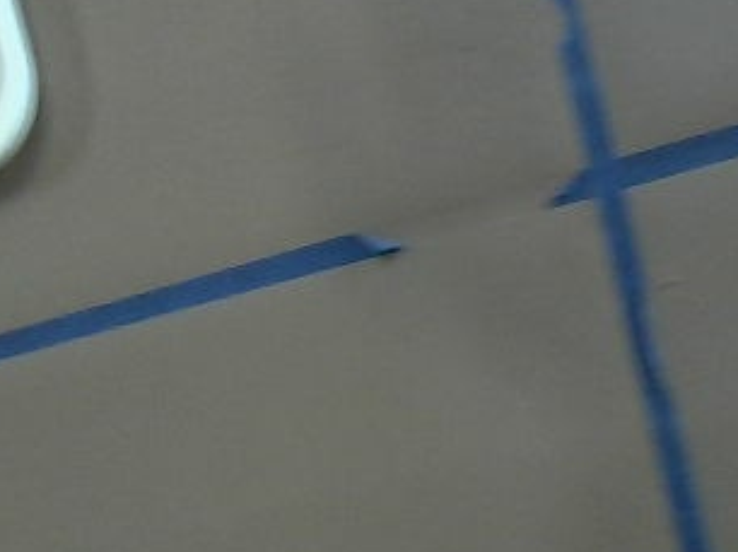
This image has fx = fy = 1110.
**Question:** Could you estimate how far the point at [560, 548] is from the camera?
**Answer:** 354mm

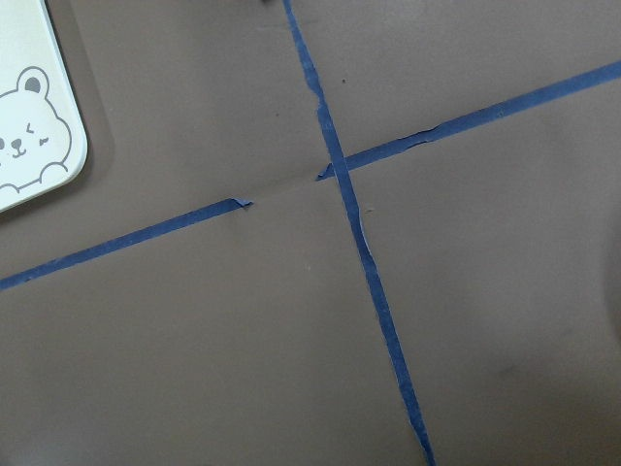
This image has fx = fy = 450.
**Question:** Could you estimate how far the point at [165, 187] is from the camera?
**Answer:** 363mm

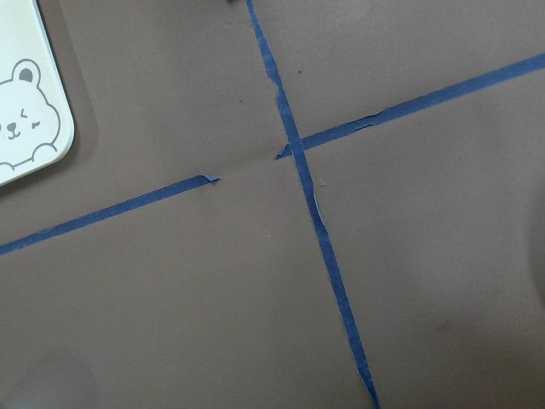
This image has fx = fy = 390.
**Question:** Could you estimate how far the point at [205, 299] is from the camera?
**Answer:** 355mm

